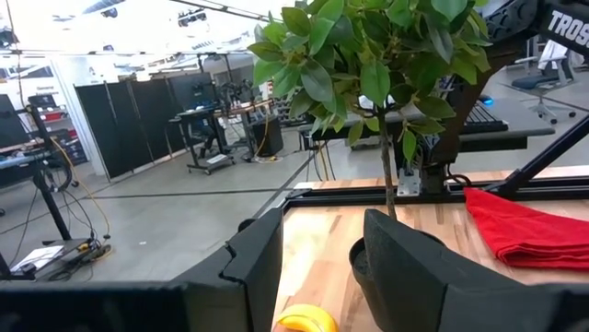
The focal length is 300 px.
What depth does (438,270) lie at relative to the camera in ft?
0.204

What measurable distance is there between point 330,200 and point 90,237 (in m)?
3.132

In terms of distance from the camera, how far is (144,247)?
2.841 m

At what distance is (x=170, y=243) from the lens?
9.299 feet

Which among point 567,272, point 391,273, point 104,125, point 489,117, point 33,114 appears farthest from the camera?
point 104,125

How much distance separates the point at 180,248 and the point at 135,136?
3.145m

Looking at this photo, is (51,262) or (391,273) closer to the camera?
(391,273)

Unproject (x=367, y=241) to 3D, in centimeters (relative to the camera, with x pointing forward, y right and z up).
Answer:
(9.9, 2.3, -2.4)

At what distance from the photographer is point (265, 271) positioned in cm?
7.4

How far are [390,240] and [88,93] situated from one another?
5.539m

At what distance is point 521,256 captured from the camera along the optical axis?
20.39 inches

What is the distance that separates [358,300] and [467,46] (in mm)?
415

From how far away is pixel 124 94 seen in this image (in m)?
4.793

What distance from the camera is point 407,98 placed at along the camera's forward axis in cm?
28.3

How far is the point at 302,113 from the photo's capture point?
0.293 meters

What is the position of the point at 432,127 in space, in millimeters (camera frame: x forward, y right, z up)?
(307, 140, 43)

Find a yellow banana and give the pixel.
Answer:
(306, 320)

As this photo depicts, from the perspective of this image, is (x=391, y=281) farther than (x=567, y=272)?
No
